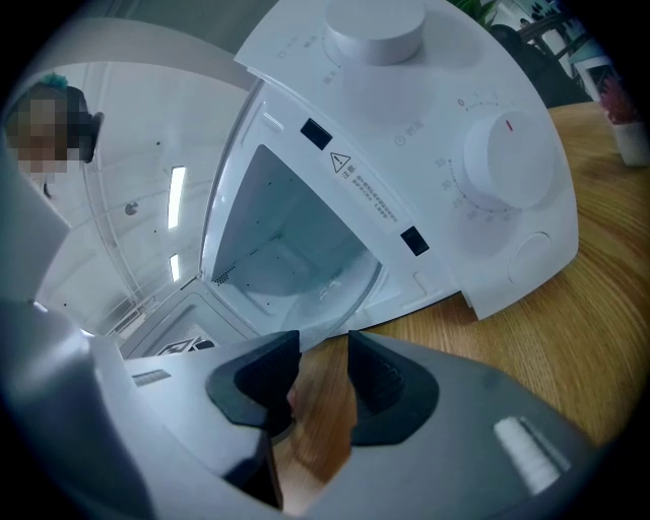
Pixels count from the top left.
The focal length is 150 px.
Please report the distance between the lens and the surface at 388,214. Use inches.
3.9 inches
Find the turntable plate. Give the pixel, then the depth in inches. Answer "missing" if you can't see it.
340,288, 9.9 inches
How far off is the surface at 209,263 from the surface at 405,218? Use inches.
11.1 inches
